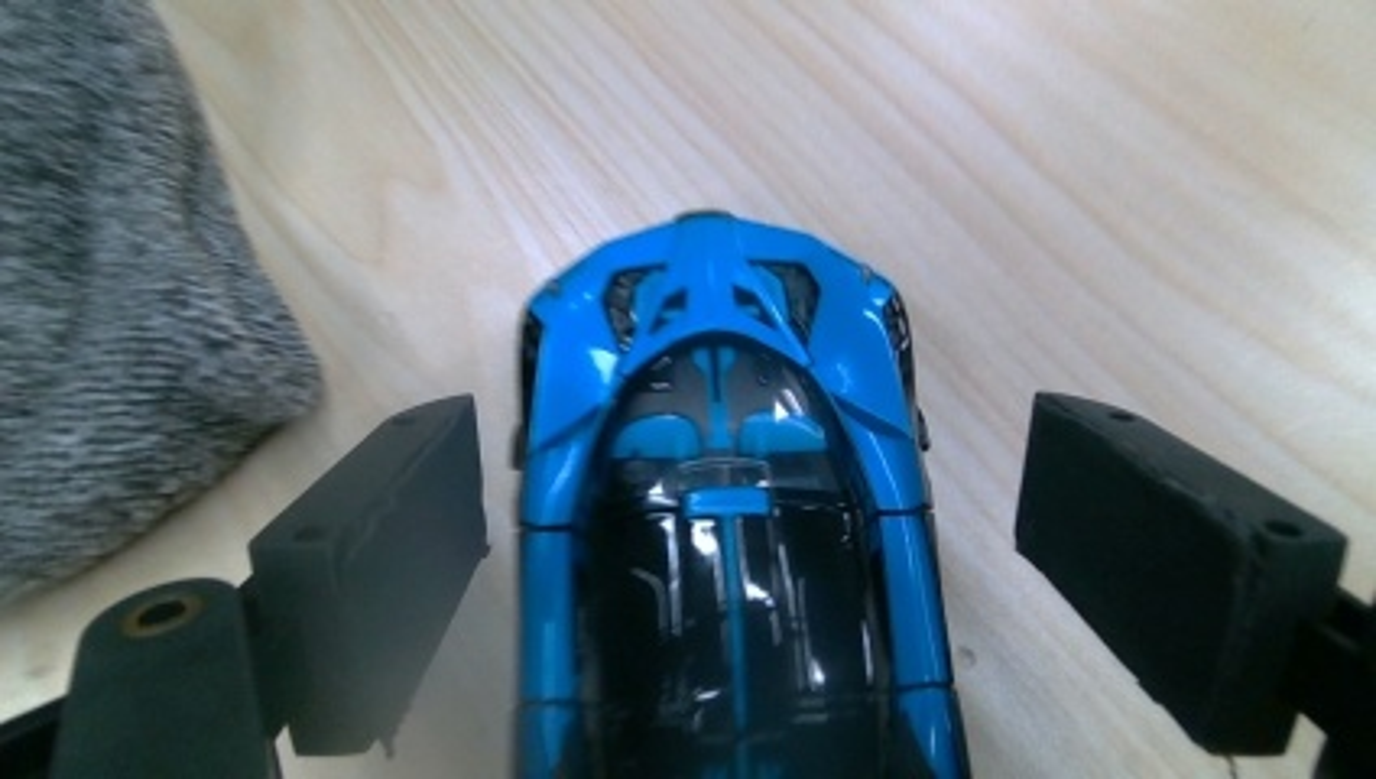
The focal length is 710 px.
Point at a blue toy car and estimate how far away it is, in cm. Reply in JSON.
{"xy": [738, 657], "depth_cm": 8.9}
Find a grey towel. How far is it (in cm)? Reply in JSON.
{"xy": [154, 352], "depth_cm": 11.3}
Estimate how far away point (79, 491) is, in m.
0.112
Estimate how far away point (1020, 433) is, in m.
0.135
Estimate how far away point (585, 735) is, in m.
0.094
